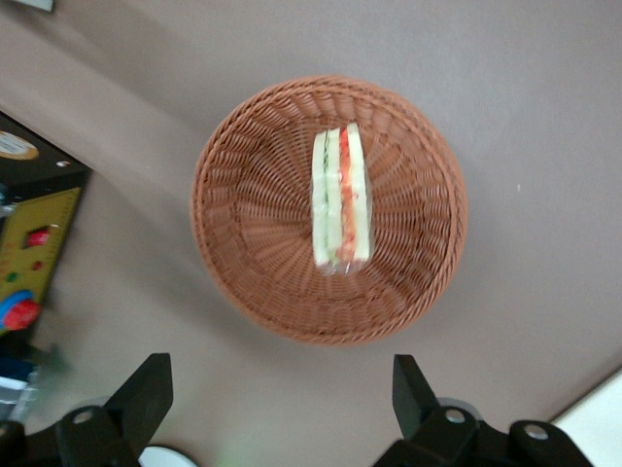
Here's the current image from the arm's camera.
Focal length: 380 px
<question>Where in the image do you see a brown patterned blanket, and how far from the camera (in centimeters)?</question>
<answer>not visible</answer>
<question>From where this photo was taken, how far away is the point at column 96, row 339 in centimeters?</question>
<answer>57.1</answer>
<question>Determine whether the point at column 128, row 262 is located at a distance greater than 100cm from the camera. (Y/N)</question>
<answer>N</answer>
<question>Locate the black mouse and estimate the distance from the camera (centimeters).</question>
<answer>no black mouse visible</answer>
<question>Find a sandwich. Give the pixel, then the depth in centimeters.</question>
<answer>column 340, row 199, 34.1cm</answer>
